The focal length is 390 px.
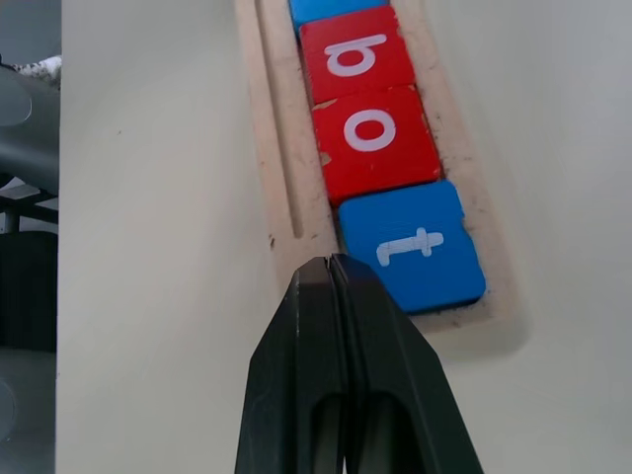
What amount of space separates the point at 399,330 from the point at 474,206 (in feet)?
0.192

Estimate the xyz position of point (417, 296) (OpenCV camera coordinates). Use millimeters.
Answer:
(27, 15, 96)

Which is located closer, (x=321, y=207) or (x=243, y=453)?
(x=243, y=453)

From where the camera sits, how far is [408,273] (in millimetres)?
98

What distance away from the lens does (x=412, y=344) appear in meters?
0.066

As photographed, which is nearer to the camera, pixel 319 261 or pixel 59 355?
pixel 319 261

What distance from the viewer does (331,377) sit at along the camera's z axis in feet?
0.192

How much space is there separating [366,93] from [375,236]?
0.143 ft

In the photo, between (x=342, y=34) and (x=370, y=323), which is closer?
(x=370, y=323)

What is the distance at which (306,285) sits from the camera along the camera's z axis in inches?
2.97

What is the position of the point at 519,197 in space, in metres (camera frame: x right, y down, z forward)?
(0.064, -0.012, 0.118)

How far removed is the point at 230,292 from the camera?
0.128 m

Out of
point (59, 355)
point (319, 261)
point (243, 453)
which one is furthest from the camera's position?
point (59, 355)

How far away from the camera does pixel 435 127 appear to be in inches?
4.62

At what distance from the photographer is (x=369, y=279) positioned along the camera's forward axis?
78 mm

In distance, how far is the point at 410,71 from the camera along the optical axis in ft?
0.372

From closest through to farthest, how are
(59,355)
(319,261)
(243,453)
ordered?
(243,453) < (319,261) < (59,355)

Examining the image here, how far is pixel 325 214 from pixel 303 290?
38mm

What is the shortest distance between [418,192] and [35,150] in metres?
0.362

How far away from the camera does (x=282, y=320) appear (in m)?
0.070

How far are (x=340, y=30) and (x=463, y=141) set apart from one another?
5.2 centimetres

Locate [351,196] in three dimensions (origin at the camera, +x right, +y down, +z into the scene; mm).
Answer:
(11, -11, 106)

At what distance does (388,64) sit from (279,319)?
0.085 metres
